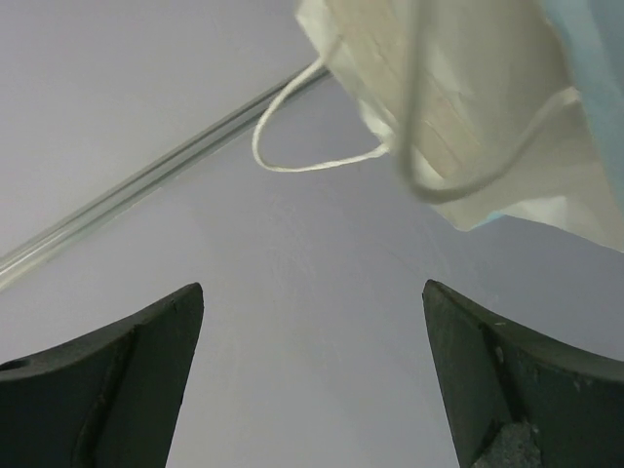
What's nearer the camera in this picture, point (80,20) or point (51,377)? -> point (51,377)
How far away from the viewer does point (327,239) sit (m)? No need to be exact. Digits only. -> 0.55
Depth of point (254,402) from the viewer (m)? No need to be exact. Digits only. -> 0.45
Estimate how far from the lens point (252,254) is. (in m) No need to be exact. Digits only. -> 0.56
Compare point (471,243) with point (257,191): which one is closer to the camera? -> point (471,243)
